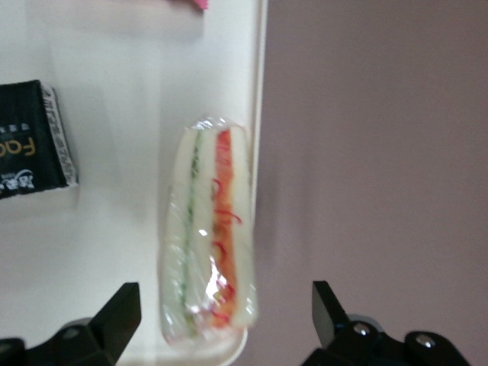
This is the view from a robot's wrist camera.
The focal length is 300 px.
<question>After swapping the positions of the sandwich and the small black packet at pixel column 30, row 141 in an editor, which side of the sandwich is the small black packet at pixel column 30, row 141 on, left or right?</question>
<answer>Right.</answer>
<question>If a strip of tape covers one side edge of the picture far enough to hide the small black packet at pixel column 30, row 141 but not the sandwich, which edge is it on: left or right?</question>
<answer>Left.</answer>
